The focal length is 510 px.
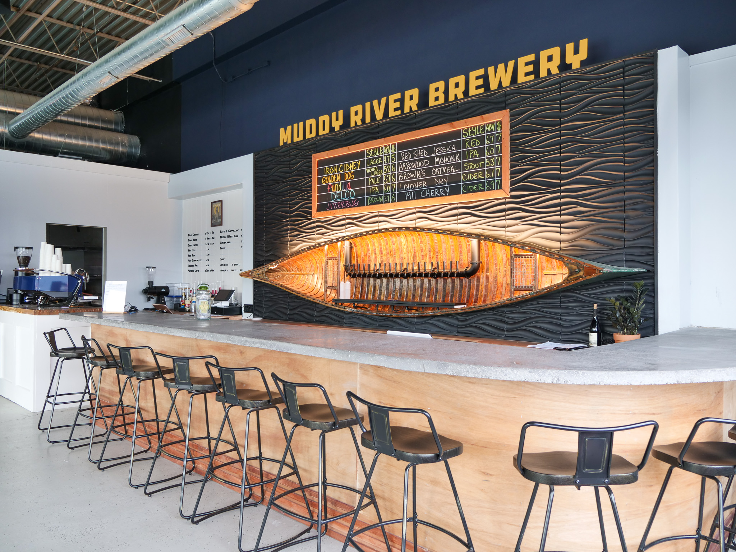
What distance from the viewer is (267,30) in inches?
257

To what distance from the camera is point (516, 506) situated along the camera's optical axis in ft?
7.39

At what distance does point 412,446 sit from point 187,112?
7874mm

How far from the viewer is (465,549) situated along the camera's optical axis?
238 centimetres

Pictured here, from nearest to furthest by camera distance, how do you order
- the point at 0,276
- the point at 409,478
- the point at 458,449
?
the point at 458,449 < the point at 409,478 < the point at 0,276

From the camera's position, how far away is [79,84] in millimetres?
5777

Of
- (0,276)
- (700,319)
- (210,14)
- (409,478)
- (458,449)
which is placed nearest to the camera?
(458,449)

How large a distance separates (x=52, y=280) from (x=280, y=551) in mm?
5384

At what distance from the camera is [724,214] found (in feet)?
11.4

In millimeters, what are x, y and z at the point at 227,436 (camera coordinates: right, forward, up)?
(-1031, 3744, -1179)

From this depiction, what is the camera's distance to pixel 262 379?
3395 millimetres

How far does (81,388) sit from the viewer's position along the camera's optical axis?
18.6 ft

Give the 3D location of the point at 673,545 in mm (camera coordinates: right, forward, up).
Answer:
(1346, 2252, -1188)

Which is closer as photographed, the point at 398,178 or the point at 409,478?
the point at 409,478

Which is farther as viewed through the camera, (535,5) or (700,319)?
(535,5)

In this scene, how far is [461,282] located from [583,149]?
4.85 ft

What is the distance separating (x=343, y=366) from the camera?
2.89 meters

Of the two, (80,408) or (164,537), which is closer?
(164,537)

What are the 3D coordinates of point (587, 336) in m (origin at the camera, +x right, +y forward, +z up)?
(1.63, 3.78, -0.45)

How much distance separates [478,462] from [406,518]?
433mm

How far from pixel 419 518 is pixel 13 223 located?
719cm

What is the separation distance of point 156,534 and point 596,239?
3461 mm

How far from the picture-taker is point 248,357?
356cm
